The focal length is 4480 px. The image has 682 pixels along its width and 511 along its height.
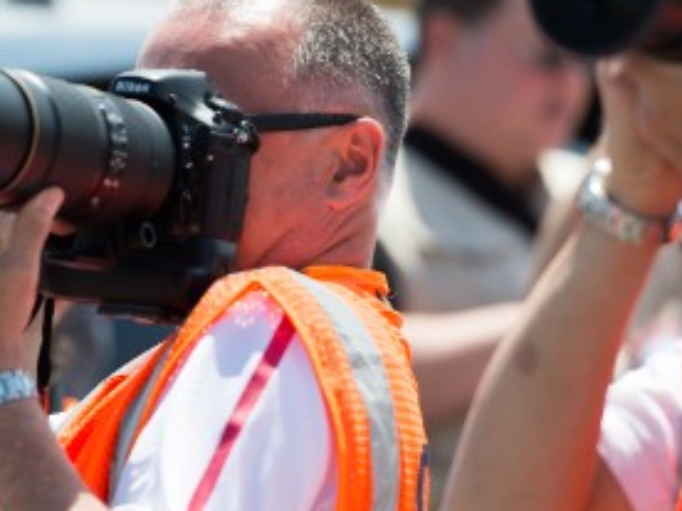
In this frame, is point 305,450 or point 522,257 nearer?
point 305,450

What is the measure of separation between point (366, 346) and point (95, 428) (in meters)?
0.29

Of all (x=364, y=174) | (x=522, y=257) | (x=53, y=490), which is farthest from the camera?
(x=522, y=257)

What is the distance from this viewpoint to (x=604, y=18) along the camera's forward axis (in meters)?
3.73

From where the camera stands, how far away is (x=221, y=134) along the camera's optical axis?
155 inches

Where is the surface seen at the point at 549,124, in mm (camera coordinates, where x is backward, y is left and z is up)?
(-8697, -405, 254)

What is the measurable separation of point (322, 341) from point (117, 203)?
23cm

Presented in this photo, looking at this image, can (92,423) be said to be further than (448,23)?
No

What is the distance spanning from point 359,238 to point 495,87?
4.29m

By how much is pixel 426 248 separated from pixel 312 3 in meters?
3.76

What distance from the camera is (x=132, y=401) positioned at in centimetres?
399

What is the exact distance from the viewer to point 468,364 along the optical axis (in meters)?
7.32

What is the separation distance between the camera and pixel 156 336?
6999 millimetres

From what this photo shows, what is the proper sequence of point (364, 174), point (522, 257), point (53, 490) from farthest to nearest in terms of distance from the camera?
point (522, 257) > point (364, 174) > point (53, 490)

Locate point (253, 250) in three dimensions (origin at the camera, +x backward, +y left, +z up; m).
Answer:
(-4.18, 0.08, 0.00)

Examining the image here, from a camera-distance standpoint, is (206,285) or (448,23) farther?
(448,23)

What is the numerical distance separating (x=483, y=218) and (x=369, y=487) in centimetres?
459

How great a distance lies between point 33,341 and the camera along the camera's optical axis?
4.44 m

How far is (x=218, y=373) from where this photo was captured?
3.75 metres

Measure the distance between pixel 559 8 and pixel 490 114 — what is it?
186 inches

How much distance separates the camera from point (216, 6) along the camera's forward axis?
4.26 metres

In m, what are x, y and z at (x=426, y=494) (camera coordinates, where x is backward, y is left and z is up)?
(-4.19, -0.08, -0.22)
